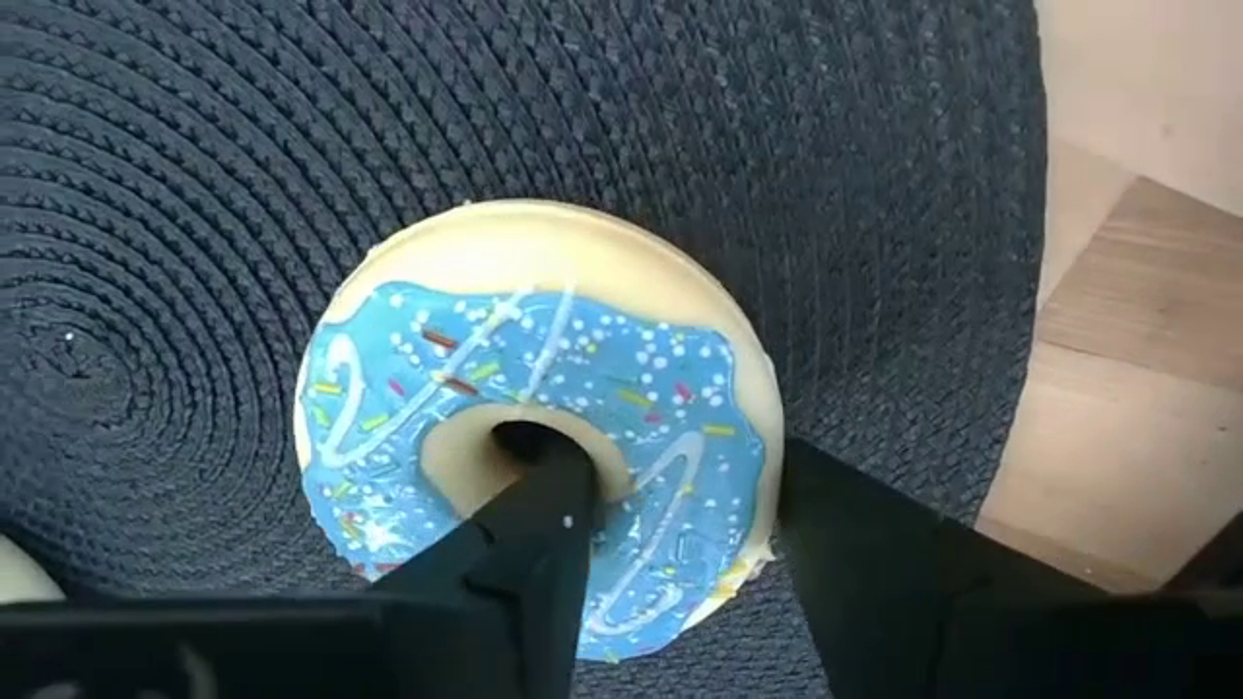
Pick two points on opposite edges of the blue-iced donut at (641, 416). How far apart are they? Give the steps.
True span: about 7.4 cm
Edges: (316, 333), (778, 505)
Apparent span = sqrt((778 - 316)^2 + (505 - 333)^2) = 493 px
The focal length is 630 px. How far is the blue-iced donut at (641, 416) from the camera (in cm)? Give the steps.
Distance from the camera = focal length * true span / apparent span = 630 * 7.4 / 493 = 9.5 cm
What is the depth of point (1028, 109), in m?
0.096
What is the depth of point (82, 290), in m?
0.127
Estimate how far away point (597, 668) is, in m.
0.156
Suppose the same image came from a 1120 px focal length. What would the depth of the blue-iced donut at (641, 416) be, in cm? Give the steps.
Distance from the camera = focal length * true span / apparent span = 1120 * 7.4 / 493 = 16.8 cm
